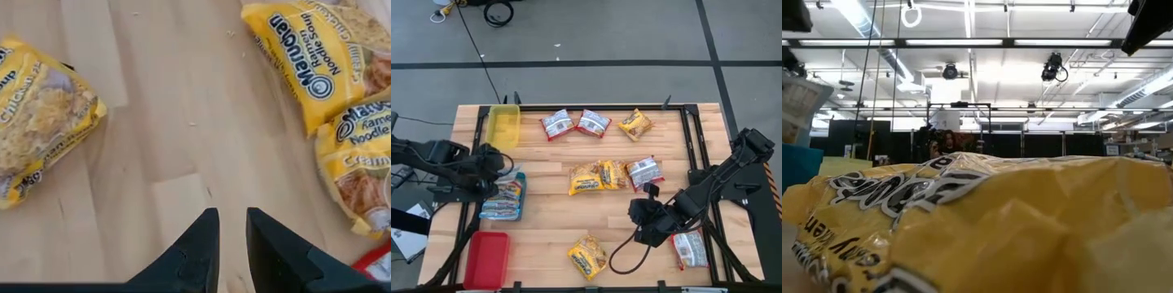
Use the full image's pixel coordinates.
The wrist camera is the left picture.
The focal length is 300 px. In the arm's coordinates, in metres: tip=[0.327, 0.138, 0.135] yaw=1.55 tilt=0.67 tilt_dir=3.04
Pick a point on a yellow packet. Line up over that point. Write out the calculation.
Yellow packet: pixel (5, 118)
Where the gripper would land: (209, 244)
Error right in the picture ≈ -0.158 m
Error up in the picture ≈ 0.090 m
Picture right, in the arm's axes = (cos(yaw), sin(yaw)) = (cos(1.55), sin(1.55)) = (0.021, 1.000)
Picture up, in the arm's axes = (-sin(yaw), cos(yaw)) = (-1.000, 0.021)
Move = error right * picture right + error up * picture up = -0.158 * (0.021, 1.000) + 0.090 * (-1.000, 0.021) = (-0.093, -0.156) m
Goal = tip + move = (0.327, 0.138) + (-0.093, -0.156) = (0.234, -0.018) m
Length of the move = sqrt((-0.093)^2 + (-0.156)^2) = 0.182 m
Lined up before the move (within 0.02 m)? 0.182 >= 0.02, so no
